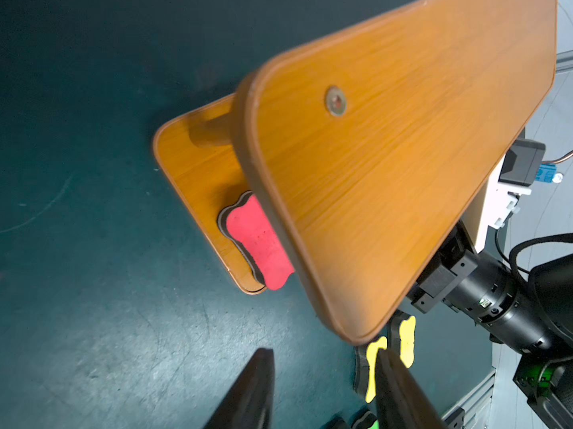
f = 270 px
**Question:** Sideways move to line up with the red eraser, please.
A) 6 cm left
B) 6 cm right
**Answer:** A

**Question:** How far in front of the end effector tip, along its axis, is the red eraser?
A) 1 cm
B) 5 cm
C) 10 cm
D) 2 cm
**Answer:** C

